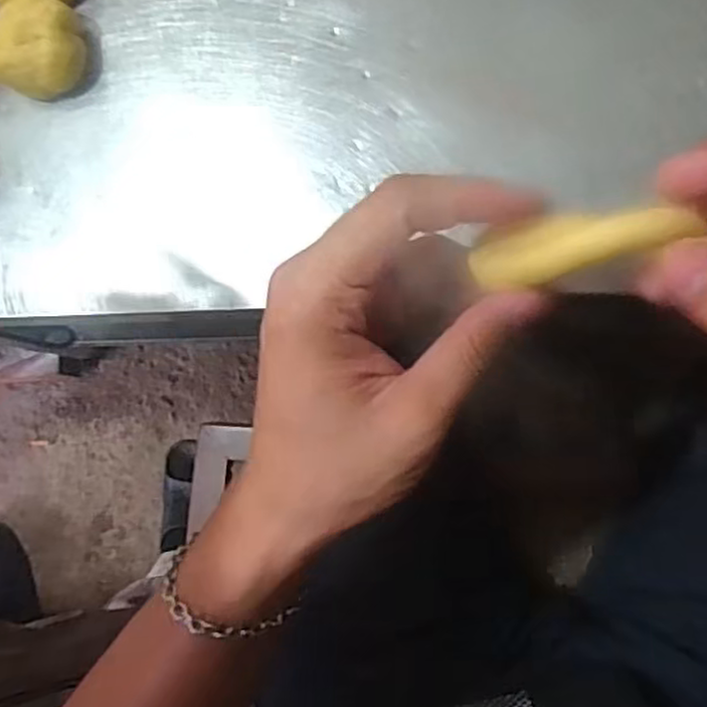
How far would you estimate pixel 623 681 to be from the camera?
1.405 ft

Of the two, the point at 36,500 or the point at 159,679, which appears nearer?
the point at 159,679

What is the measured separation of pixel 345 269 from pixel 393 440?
0.195 feet

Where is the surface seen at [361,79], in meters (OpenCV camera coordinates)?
(0.006, -0.133, 0.343)

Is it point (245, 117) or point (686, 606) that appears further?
point (686, 606)

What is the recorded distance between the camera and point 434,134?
334mm

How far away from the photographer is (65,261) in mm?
364

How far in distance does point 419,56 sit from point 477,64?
2.9cm

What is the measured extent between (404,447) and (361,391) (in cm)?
2.5

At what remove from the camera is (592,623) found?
49.0cm

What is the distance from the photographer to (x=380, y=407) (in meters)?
0.23

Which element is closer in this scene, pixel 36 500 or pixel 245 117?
pixel 245 117

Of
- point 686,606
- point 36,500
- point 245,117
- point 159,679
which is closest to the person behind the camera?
point 159,679

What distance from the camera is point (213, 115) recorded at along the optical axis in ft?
1.15

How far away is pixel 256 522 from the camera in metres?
0.26

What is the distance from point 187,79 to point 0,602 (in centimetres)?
103.5

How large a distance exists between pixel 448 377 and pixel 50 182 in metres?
0.24

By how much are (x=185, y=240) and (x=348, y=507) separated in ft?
0.56

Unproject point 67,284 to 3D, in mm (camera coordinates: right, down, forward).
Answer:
(-138, -33, 362)

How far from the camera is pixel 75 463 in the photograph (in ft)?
3.87

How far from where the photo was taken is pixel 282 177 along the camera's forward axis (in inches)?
13.60

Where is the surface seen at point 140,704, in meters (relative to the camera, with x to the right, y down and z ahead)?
(-0.091, 0.154, 0.316)

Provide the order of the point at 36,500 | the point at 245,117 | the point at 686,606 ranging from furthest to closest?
the point at 36,500, the point at 686,606, the point at 245,117
